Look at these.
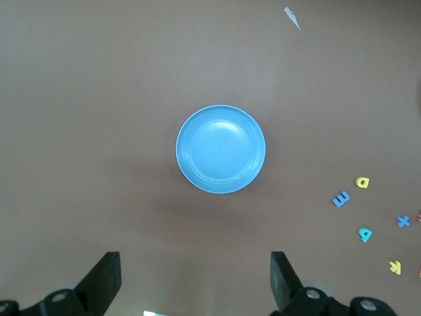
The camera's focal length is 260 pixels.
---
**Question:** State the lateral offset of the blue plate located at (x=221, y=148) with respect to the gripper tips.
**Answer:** 0.029 meters to the right.

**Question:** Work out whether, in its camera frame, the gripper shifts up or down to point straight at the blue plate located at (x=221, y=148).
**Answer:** Up.

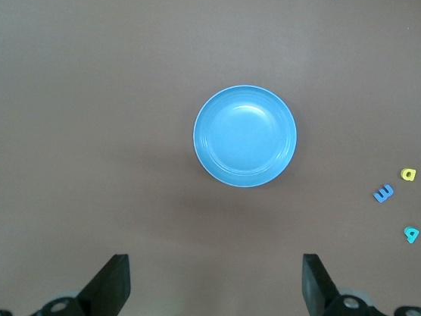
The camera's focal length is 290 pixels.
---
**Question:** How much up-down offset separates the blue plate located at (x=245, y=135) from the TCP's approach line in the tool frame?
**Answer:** 0.052 meters up.

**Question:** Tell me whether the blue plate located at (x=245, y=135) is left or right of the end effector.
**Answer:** Right.

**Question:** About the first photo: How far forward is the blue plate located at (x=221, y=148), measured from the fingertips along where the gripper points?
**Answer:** 0.421 meters.

